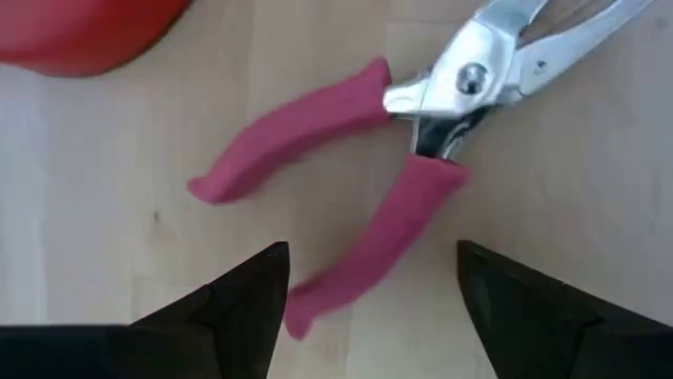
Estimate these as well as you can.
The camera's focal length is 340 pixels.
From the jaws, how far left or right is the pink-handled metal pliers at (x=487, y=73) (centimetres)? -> right by 2.8
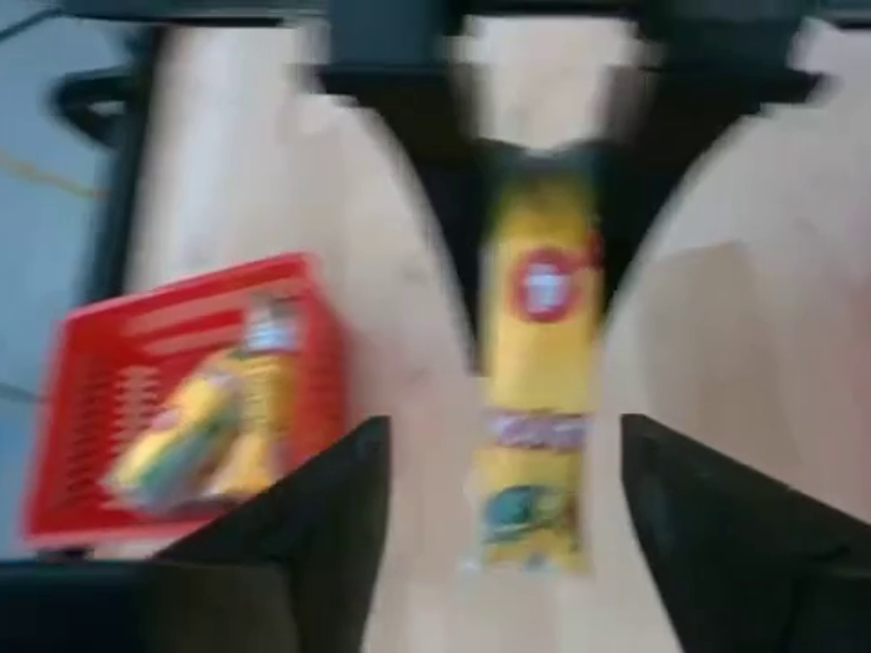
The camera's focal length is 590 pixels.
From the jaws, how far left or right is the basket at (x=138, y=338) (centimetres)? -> left by 17.5
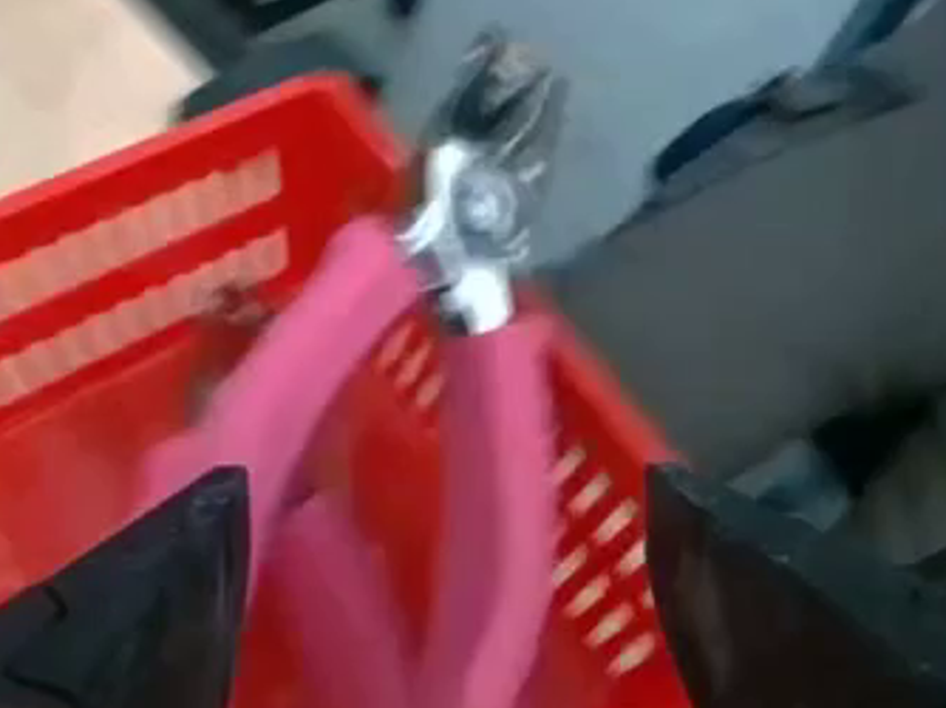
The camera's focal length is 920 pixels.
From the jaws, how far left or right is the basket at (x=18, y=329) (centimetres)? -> left by 7.5
